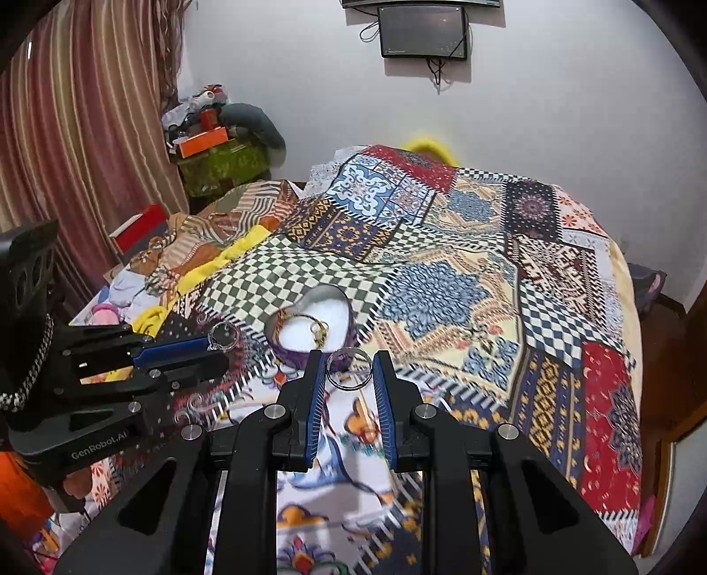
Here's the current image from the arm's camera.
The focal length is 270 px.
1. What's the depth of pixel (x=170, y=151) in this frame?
Roughly 129.3 centimeters.
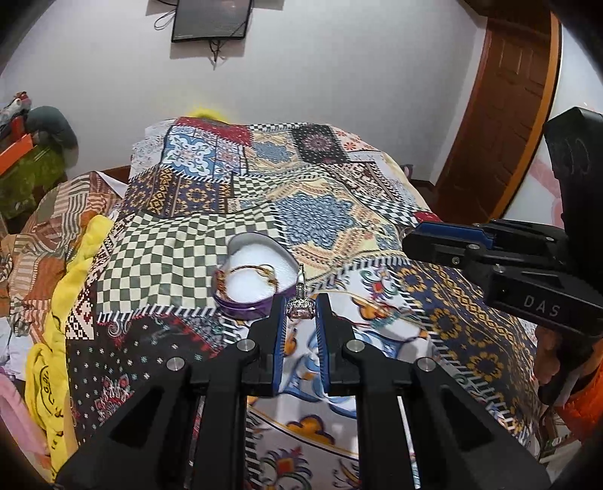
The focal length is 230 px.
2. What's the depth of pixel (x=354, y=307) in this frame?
Roughly 21.6 centimeters.
